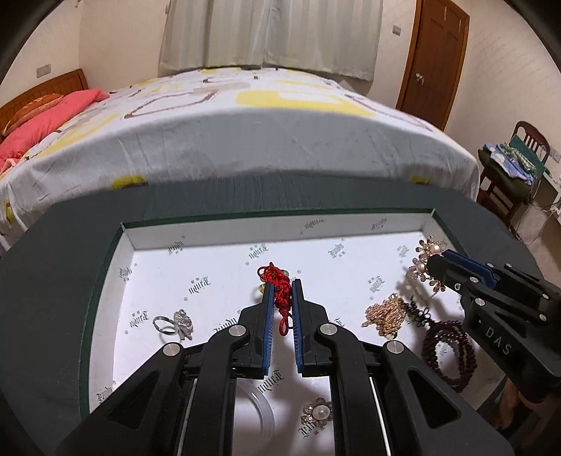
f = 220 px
Q: I want to know how far the bed near (245,129) is from the camera. Reply in plain English.
A: It's 29 centimeters away.
Q: How far away from the viewer does the surface at (301,350) sit? Reply in plain English.
A: Looks like 7 centimeters.
Q: which one closer to camera, the shallow white tray near (217,233) or the pearl flower brooch near (319,413)? Reply in plain English.
A: The pearl flower brooch.
Q: What depth does the camera see the surface at (255,261) at? Reply in plain English.
A: Approximately 18 centimeters.
